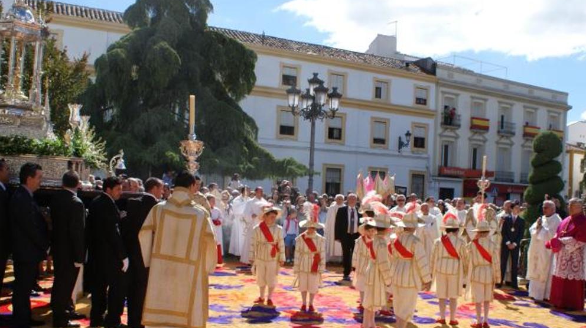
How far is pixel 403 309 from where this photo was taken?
7476mm

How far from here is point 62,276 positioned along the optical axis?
7.09 metres

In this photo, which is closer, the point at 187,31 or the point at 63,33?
the point at 187,31

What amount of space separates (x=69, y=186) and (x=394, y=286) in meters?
4.03

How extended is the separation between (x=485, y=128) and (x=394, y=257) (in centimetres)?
3420

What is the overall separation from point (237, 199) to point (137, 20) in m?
11.4

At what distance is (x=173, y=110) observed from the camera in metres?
24.0

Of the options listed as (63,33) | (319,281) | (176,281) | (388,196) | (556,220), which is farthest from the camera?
(63,33)

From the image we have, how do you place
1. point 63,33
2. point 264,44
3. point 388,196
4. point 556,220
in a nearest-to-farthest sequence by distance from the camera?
1. point 556,220
2. point 388,196
3. point 63,33
4. point 264,44

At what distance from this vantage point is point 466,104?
39.6m

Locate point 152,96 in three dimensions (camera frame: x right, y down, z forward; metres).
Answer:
(-5.36, -2.56, 23.74)

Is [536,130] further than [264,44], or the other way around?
[536,130]

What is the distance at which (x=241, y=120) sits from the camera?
24199 mm

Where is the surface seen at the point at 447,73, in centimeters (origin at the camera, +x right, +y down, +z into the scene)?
(969, -567, 3916)

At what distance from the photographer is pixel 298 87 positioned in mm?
33776

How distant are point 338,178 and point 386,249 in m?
27.7

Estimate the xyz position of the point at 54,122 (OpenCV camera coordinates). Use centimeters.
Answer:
(-583, -101, 1527)

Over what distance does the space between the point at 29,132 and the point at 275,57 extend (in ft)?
82.5

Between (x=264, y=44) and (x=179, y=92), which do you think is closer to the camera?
(x=179, y=92)

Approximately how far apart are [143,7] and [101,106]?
419 cm

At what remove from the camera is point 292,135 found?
3394cm

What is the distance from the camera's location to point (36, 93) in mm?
9994

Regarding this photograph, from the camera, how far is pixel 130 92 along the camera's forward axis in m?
23.6
